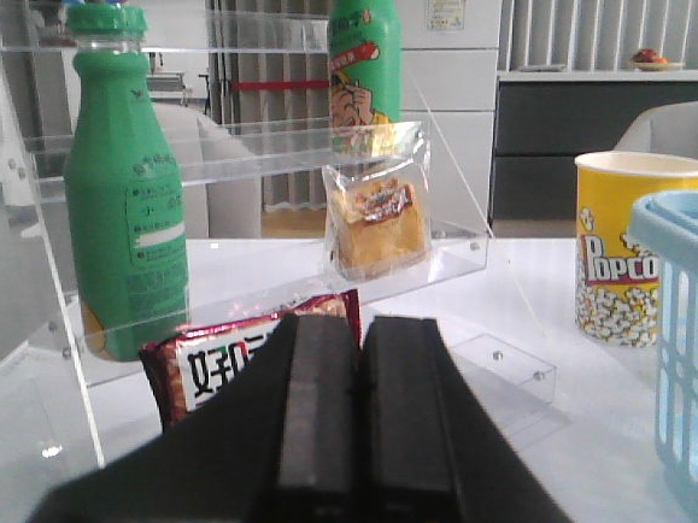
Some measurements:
The spot at (576, 447) appears at a camera distance of 44 centimeters.
The range from the camera to the spot at (673, 182) is 52 centimeters.
Comparing the spot at (416, 419) and the spot at (394, 41), the smaller distance from the camera belongs to the spot at (416, 419).
The spot at (346, 400) appears at a camera distance of 9 centimeters.
The front-to-back separation from the spot at (549, 513) back to the spot at (15, 423) is 42 centimeters.
Measured point to point, the spot at (576, 447) and the spot at (346, 400) are 41 centimeters apart.
